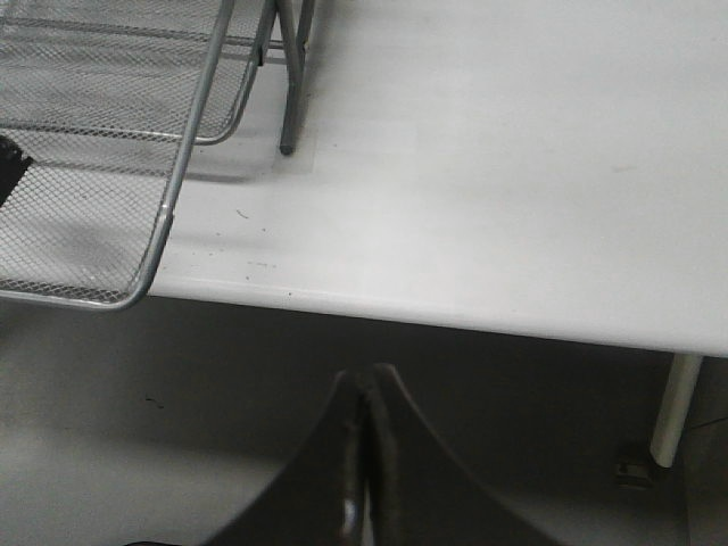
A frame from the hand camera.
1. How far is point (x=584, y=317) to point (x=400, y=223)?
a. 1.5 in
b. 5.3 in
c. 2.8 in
b
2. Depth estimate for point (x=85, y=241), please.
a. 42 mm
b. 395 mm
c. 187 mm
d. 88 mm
b
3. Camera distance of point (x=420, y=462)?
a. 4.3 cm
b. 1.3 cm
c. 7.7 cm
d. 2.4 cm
c
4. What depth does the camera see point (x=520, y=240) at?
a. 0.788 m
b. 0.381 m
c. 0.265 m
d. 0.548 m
b
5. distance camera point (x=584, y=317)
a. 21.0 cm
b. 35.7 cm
b
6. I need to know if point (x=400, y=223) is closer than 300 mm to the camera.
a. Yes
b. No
b
